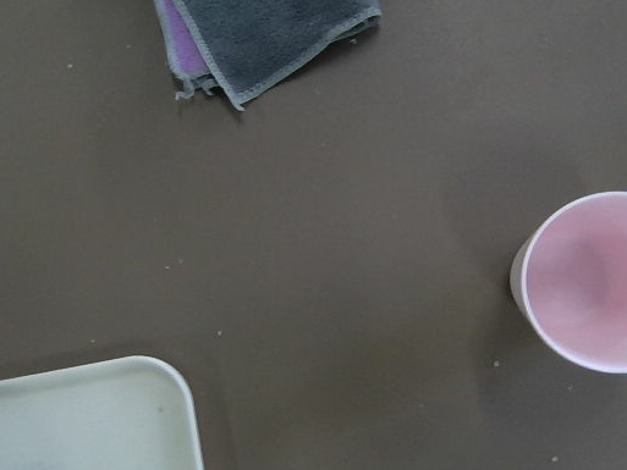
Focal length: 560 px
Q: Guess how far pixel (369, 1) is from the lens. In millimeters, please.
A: Around 332 millimeters
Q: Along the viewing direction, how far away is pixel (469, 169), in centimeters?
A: Around 33.0 centimeters
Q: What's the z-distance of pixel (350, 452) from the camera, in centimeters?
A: Around 32.9 centimeters
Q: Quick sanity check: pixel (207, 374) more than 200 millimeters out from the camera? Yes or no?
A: Yes
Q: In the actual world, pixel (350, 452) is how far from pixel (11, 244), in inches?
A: Around 10.1 inches
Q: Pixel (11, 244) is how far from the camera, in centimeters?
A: Around 37.2 centimeters
